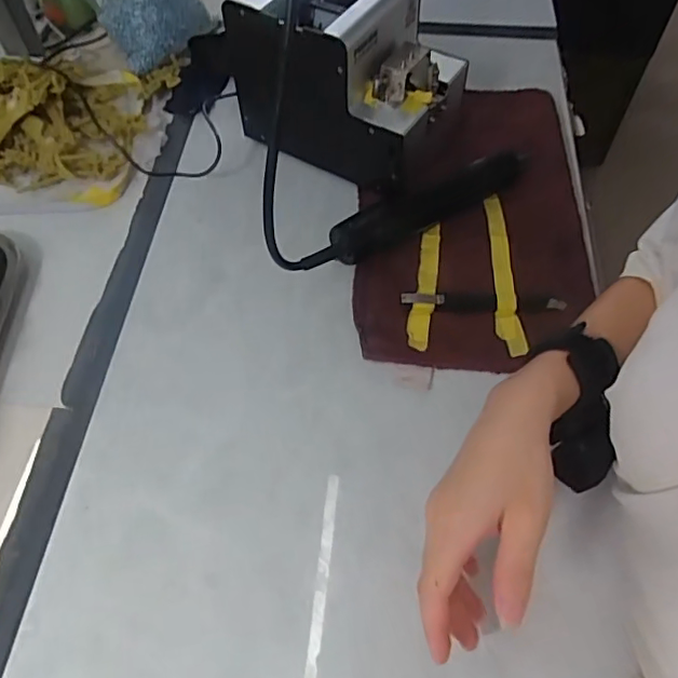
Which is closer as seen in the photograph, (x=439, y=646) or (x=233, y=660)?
(x=439, y=646)

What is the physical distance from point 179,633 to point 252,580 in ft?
0.180

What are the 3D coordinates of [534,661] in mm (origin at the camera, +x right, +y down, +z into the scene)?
(119, 197, 367)

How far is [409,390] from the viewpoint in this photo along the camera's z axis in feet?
1.550

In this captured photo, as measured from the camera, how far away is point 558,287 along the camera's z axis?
20.15 inches

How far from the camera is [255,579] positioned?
16.18 inches

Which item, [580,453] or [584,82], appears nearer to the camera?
[580,453]

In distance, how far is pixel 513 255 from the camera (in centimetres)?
53.3

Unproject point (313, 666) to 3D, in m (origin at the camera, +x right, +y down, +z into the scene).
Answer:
(-0.015, 0.200, 0.368)

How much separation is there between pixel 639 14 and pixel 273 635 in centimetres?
150.1

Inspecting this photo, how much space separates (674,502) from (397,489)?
0.202 meters

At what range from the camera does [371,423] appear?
0.465m

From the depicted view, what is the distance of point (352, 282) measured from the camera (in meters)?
0.523

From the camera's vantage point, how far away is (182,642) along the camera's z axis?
1.264ft

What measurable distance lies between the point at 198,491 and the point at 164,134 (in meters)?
0.384

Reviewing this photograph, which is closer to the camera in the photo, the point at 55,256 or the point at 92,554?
the point at 92,554

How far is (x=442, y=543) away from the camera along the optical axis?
324 millimetres

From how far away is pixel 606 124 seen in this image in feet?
5.021

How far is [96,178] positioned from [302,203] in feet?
0.662

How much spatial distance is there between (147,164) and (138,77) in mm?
130

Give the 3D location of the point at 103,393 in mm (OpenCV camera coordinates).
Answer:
(-185, 43, 471)

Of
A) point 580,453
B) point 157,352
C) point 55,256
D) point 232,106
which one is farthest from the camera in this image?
point 232,106

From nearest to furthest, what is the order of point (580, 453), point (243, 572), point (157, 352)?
point (580, 453), point (243, 572), point (157, 352)
